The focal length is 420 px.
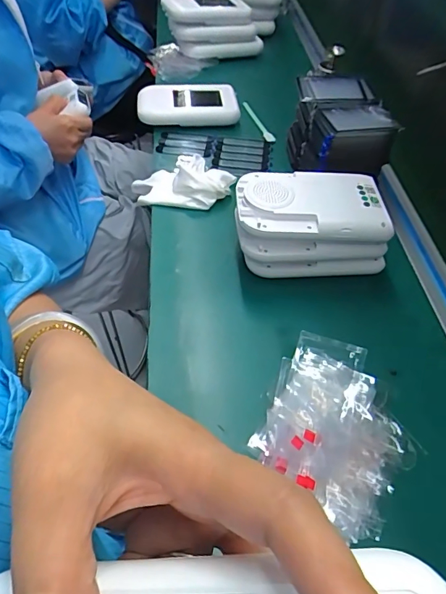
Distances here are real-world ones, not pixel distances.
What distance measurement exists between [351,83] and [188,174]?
0.790 ft

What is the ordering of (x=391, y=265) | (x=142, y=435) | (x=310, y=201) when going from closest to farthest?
1. (x=142, y=435)
2. (x=310, y=201)
3. (x=391, y=265)

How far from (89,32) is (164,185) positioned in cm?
62.7

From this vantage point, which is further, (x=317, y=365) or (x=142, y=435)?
(x=317, y=365)

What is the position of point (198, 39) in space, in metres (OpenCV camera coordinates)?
(-0.045, -0.469, 0.764)

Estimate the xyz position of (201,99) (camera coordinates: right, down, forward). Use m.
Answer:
(-0.035, -0.318, 0.672)

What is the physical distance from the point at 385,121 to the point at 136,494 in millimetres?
492

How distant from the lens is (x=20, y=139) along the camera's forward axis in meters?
0.582

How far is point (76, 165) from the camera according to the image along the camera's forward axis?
772 millimetres

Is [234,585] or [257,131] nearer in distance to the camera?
[234,585]

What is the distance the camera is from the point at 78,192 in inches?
30.29

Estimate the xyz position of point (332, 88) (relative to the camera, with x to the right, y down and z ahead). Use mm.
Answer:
(140, -267, 537)

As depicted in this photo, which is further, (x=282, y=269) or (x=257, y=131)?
(x=257, y=131)

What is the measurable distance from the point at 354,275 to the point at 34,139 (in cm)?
47.5

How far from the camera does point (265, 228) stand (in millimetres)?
405

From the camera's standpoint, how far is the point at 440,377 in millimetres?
399

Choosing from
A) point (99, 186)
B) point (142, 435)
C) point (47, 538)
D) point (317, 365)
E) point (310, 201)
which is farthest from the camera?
point (99, 186)

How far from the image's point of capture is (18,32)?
1.988 feet

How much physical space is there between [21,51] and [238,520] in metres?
0.734

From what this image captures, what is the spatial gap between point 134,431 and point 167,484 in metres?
0.020

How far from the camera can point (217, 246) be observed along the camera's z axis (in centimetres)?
49.0

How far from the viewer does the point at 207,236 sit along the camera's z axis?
506 mm

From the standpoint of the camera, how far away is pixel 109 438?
5.36 inches
